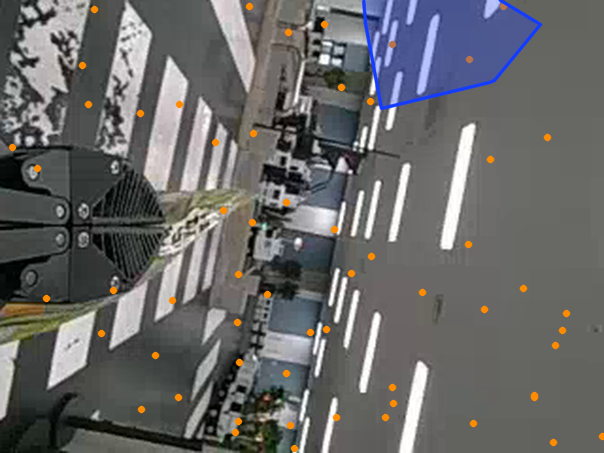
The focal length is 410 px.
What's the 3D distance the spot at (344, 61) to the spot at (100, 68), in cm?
1345 centimeters
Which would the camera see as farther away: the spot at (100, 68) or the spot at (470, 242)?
The spot at (470, 242)
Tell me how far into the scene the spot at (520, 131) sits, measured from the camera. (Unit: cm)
312 centimeters
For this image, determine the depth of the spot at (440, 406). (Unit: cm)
351 centimeters
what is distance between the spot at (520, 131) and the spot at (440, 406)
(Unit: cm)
235 centimeters
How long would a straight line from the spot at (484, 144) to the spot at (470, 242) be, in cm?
92 centimeters
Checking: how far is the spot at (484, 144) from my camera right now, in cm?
375 centimeters
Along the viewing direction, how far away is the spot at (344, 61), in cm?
1441 centimeters
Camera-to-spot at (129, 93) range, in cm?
255 centimeters
